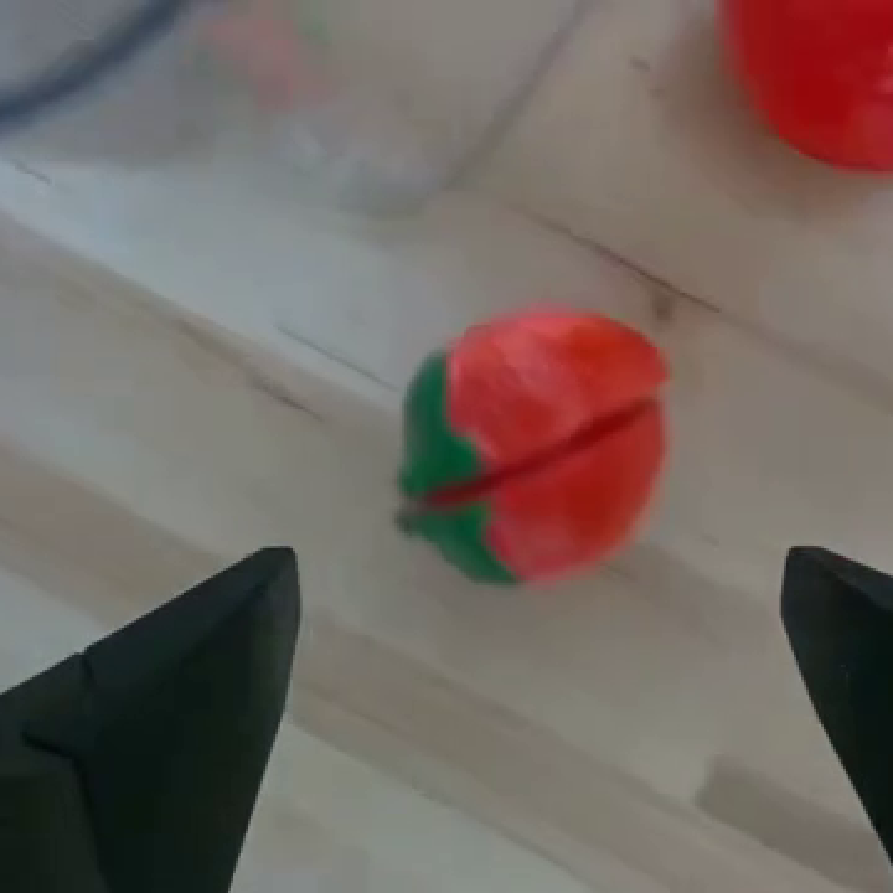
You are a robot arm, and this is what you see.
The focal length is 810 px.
Q1. Find the true width of the red-and-green fruit. Tell me briefly.
A1. Somewhere near 1.7 in.

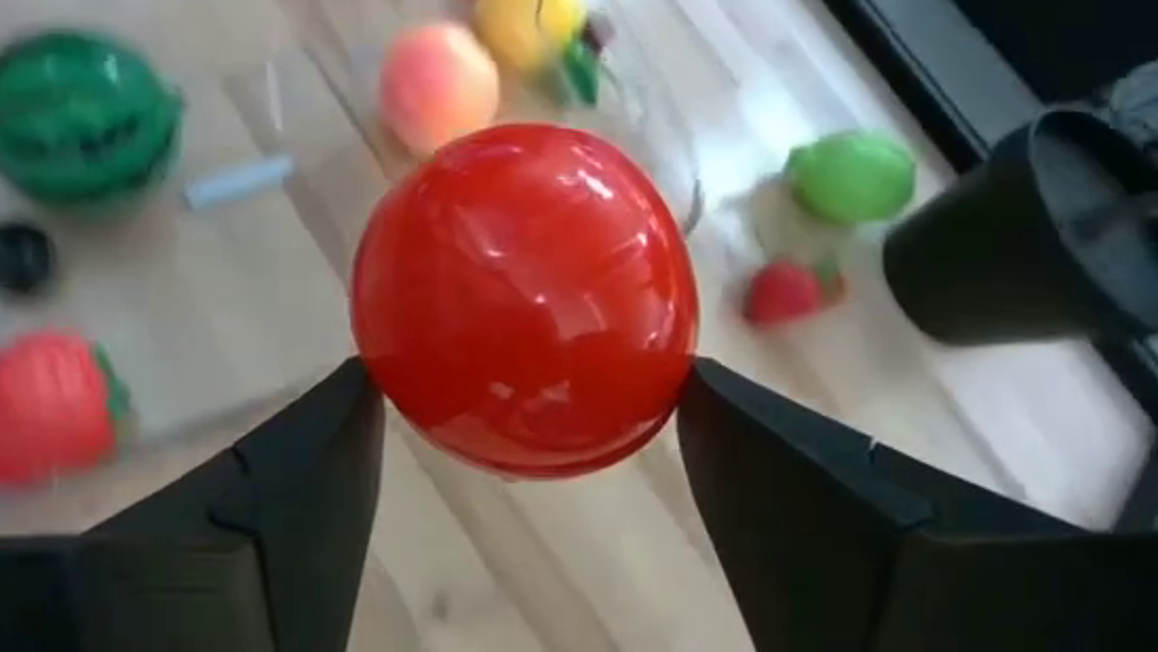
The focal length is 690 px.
Q2. Find the true width of the glossy red ball-shaped toy fruit. Tell me briefly.
A2. Somewhere near 1.9 in.

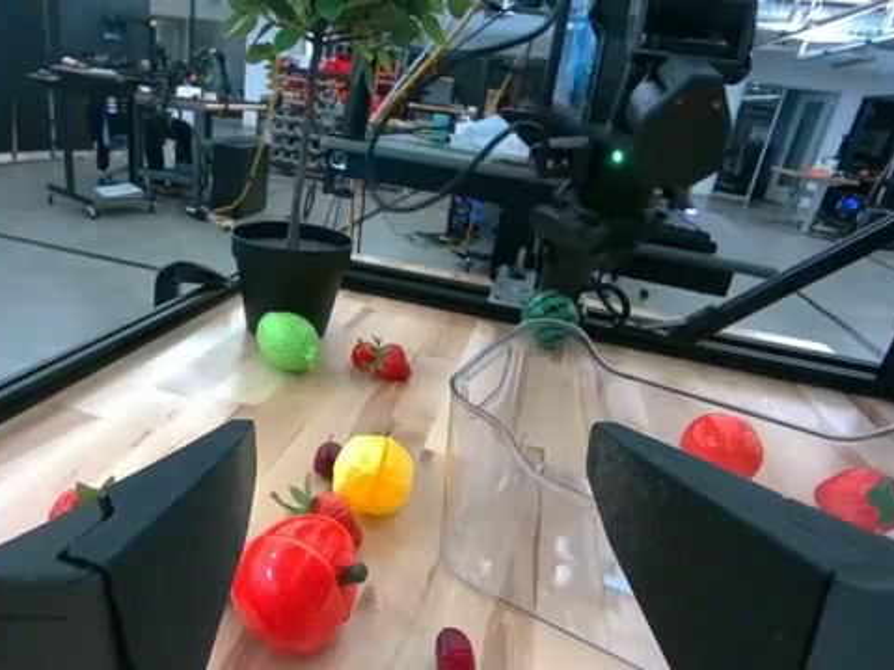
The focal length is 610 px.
Q3. Find the true width of the yellow fruit. Tell me briefly.
A3. Somewhere near 1.9 in.

